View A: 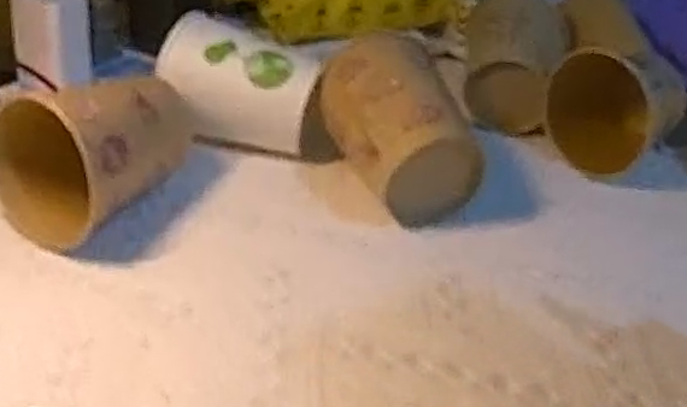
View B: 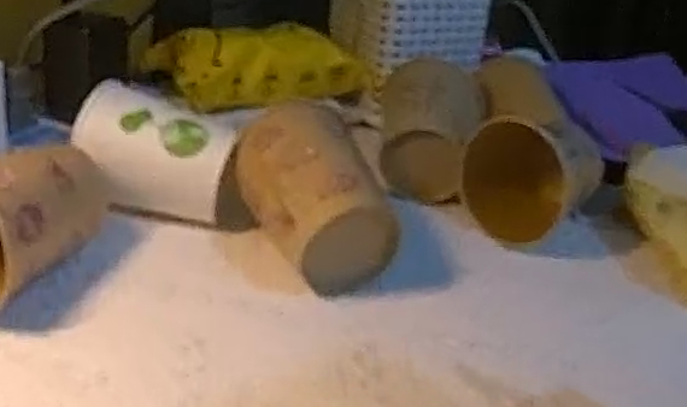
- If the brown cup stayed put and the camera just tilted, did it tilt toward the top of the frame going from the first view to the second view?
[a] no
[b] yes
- b
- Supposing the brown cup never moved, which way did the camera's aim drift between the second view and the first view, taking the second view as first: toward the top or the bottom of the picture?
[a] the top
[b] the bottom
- b
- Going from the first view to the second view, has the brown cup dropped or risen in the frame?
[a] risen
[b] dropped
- b
